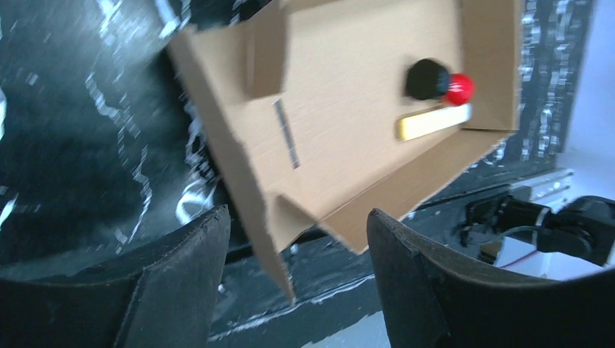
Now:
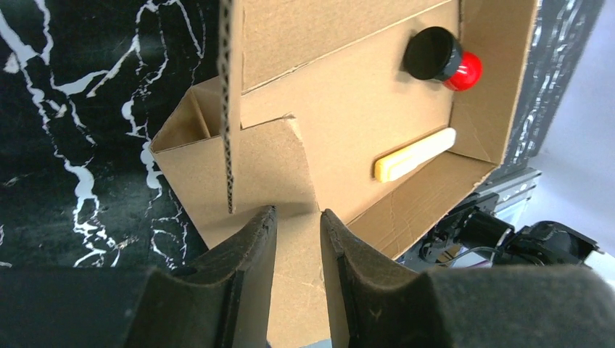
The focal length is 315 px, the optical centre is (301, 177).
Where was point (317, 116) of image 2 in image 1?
[356, 87]
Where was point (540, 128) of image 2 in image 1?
[561, 124]
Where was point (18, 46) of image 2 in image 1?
[168, 20]
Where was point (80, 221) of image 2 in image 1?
[189, 153]
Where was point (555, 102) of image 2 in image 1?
[569, 98]
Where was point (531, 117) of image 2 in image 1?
[547, 111]
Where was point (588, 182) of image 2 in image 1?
out of view
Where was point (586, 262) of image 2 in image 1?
out of view
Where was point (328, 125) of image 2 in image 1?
[365, 96]
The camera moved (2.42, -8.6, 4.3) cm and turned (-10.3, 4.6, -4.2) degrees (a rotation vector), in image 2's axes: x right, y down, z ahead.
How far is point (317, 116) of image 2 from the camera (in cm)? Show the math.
Same point in image 1: (356, 87)
Lens distortion: small
Without the rotation = (356, 87) rotated by (10.3, -4.6, 4.2) degrees = (342, 27)
Disparity in y = 27 − 116 = -89 px
Pixels from centre = 27 − 177 = -150 px
Depth = (focal length × move down − pixels from centre × move ahead) ÷ disparity = (315 × (-8.6) − (-150) × 4.3) ÷ (-89) = (-2709 − (-645)) ÷ (-89) = -2064 ÷ (-89) = 23.2 cm
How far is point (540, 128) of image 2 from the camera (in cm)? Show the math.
Same point in image 1: (561, 124)
Lens distortion: small
Without the rotation = (561, 124) rotated by (10.3, -4.6, 4.2) degrees = (535, 87)
Disparity in y = 87 − 128 = -41 px
Pixels from centre = 87 − 177 = -90 px
Depth = (focal length × move down − pixels from centre × move ahead) ÷ disparity = (315 × (-8.6) − (-90) × 4.3) ÷ (-41) = (-2709 − (-387)) ÷ (-41) = -2322 ÷ (-41) = 56.6 cm
